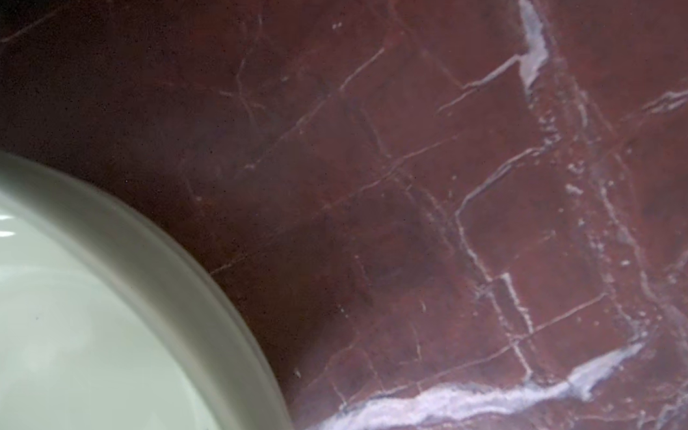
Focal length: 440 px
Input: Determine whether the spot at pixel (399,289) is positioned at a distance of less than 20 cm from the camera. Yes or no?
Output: yes
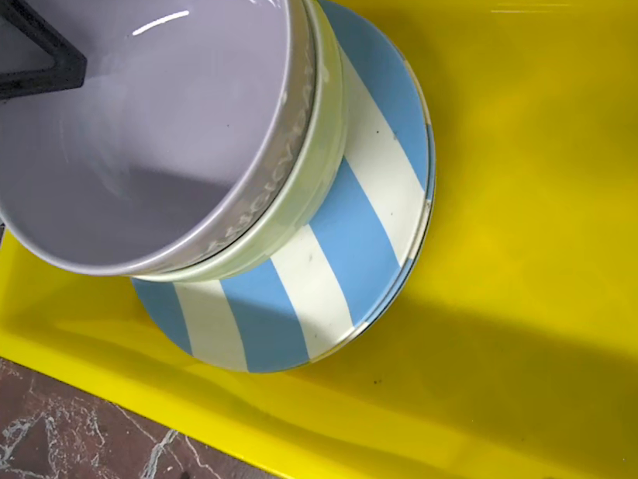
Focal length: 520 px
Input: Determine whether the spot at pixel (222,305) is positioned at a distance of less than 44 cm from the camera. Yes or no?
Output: yes
